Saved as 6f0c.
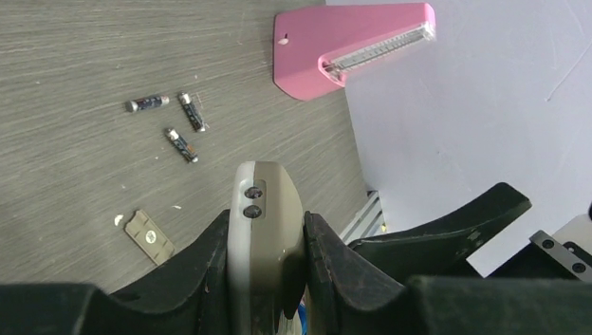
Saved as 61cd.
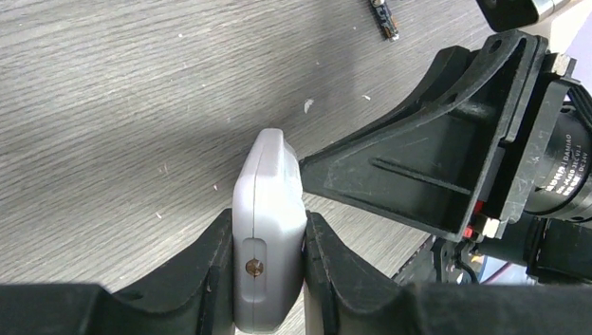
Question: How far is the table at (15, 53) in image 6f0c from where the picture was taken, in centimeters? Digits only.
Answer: 27.2

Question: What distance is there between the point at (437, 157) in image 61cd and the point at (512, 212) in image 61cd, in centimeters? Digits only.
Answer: 4.2

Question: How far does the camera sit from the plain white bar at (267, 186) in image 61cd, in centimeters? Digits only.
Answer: 11.3

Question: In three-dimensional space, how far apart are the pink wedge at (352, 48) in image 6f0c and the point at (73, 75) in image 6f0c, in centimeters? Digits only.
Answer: 32.5

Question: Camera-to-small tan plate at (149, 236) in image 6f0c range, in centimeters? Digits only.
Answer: 35.4

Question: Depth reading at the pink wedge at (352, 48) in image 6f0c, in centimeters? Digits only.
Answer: 51.1

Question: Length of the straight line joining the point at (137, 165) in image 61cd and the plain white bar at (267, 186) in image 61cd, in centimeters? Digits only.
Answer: 9.5

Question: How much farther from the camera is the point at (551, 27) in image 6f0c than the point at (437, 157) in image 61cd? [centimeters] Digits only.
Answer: 40.3

